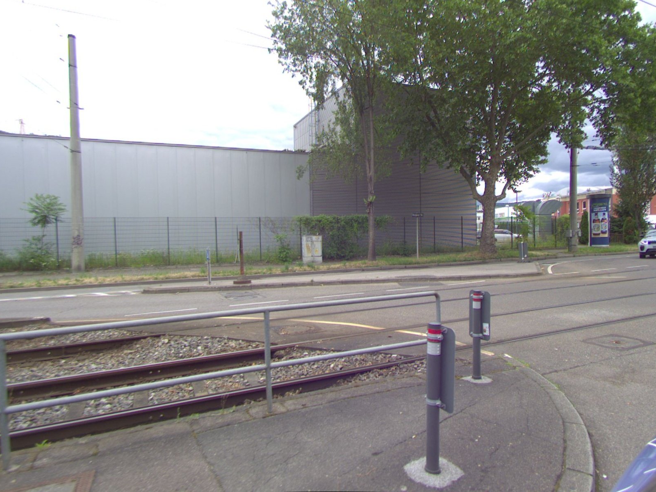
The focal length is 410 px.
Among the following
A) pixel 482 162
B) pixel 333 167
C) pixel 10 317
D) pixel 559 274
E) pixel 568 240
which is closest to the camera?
pixel 10 317

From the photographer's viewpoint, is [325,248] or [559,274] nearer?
[559,274]

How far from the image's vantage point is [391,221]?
27.0 m

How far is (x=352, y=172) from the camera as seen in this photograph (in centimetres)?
2566

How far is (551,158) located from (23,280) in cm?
3117

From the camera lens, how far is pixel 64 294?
1289 cm

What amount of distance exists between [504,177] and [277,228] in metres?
16.9

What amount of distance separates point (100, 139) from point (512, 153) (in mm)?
28161

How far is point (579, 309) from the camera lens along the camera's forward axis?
26.2 ft

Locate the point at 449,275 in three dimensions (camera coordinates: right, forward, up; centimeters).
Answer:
(410, 1371, -96)

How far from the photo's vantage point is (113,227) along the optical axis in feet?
78.2

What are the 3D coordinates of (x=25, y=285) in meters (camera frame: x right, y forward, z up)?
(-11.55, 15.74, -1.44)

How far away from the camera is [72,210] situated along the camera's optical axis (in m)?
19.6

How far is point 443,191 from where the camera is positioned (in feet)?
106

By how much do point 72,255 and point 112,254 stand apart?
4221 mm

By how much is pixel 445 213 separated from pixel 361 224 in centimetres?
967

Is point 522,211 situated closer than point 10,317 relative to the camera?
No

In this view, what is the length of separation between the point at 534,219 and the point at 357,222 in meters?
16.1

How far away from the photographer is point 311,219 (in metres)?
24.8

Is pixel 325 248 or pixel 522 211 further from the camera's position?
pixel 522 211

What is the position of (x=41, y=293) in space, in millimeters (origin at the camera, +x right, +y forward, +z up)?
(-9972, 14331, -1578)

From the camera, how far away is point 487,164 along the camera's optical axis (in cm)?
2913

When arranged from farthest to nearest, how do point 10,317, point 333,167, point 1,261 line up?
1. point 333,167
2. point 1,261
3. point 10,317
